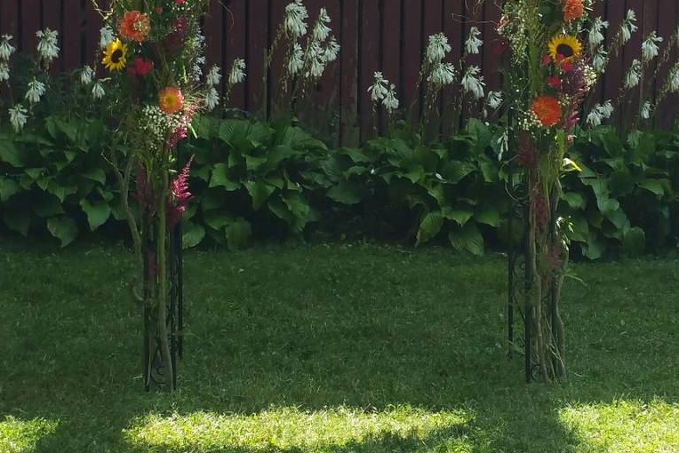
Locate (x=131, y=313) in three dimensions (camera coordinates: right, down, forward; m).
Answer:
(-1.17, 0.49, 5.96)

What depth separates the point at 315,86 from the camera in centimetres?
835

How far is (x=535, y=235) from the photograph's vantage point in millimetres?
5032

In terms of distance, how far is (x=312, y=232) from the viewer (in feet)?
24.5

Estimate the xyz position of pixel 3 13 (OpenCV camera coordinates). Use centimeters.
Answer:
(-260, -165, 812)

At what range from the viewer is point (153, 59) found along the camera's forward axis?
4618 mm

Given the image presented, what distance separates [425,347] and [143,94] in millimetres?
2037

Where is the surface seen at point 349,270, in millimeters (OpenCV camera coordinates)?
(64, 277, 6699)

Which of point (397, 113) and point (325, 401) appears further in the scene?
point (397, 113)

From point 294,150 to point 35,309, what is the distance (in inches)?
90.2

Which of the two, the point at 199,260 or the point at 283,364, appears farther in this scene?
the point at 199,260

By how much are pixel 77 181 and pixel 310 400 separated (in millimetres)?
2928

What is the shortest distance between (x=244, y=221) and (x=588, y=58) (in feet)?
9.97

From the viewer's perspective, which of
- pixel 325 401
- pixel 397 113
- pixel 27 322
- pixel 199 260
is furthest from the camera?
pixel 397 113

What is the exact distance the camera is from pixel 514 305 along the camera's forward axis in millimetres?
5241

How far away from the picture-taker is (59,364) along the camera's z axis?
5181 millimetres

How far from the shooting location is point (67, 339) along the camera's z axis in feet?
18.1

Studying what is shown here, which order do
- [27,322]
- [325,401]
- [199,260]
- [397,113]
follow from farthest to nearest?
[397,113], [199,260], [27,322], [325,401]

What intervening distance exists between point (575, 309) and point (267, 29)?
349 centimetres

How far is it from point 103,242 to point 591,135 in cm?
352

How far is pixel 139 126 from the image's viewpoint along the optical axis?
4623mm

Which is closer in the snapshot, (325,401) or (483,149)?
(325,401)

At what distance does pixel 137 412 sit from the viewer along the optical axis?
4.58 m
